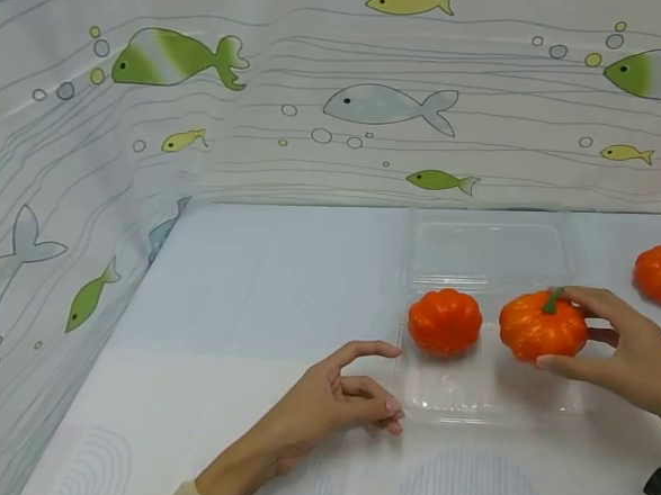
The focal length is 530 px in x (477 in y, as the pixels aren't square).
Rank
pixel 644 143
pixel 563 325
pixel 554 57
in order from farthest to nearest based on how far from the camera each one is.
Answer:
pixel 644 143
pixel 554 57
pixel 563 325

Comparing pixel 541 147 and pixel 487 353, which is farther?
pixel 541 147

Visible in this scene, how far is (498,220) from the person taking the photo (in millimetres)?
718

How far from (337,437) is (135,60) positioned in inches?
19.22

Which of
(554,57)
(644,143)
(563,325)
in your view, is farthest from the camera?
(644,143)

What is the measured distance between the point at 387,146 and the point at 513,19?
24.3cm

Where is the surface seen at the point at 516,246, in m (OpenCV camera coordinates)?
(0.246, 0.000, 0.674)

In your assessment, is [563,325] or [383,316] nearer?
[563,325]

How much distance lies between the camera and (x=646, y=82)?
0.553m

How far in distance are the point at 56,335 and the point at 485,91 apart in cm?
55.1

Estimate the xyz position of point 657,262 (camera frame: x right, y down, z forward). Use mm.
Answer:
(393, 22, 582)

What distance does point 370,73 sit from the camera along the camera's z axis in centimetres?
61.2

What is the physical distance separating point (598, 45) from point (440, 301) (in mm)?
365

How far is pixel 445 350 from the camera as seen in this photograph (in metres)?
0.563

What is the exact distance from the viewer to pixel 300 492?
52.1 cm

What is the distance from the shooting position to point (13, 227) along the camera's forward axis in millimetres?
520

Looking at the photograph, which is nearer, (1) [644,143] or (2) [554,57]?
(2) [554,57]

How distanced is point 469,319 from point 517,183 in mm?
267

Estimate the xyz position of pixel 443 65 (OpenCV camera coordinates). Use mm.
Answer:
(131, -238, 593)

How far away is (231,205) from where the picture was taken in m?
0.826

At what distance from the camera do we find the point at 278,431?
0.470 m

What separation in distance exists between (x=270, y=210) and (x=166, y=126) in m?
0.198

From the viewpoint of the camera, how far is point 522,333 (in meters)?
0.463
